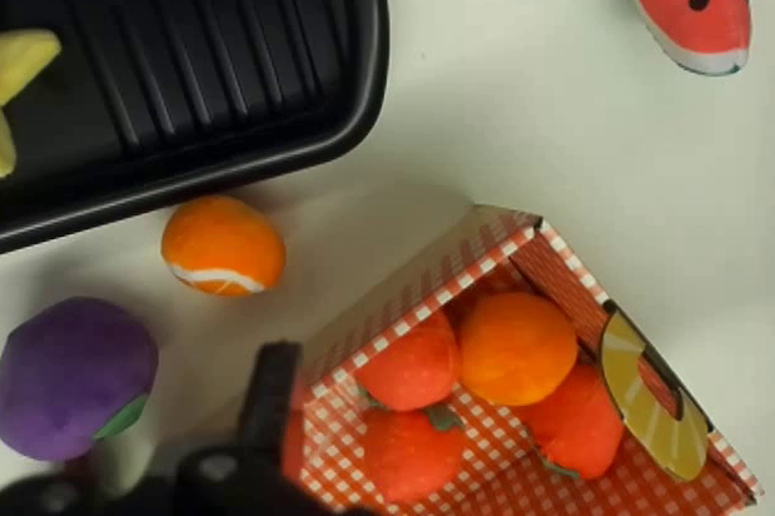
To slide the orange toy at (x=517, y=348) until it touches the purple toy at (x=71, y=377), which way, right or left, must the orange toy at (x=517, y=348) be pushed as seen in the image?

Left.

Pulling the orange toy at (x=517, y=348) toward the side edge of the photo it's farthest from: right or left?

Left.

